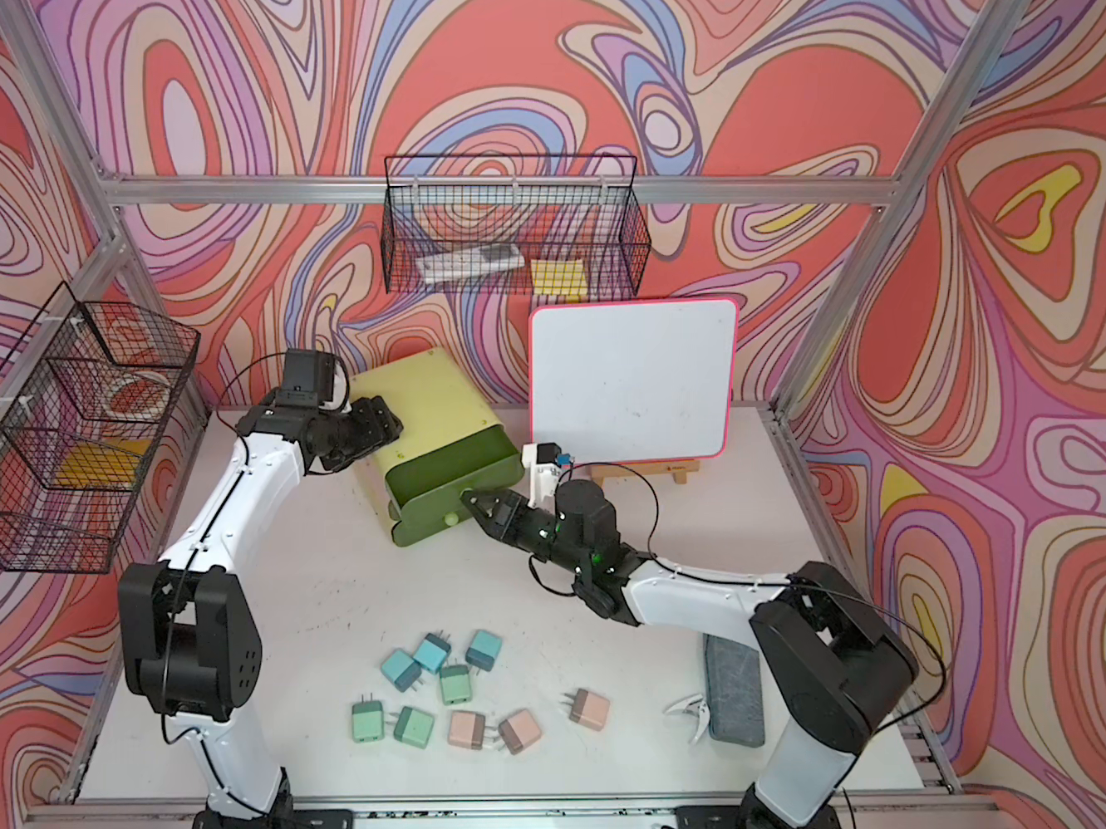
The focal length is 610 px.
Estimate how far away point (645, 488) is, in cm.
82.0
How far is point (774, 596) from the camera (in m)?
0.519
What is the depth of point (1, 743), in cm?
74.1
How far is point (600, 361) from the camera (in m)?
0.999
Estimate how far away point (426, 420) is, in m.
0.906
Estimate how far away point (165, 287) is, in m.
1.040
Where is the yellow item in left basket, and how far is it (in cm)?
(115, 463), 72.4 cm
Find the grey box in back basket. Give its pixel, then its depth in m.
(460, 263), 0.901 m
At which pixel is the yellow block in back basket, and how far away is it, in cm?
(574, 287), 84.7 cm
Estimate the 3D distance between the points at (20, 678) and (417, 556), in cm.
55.7
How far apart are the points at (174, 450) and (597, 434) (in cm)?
79.5
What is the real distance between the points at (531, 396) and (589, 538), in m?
0.388
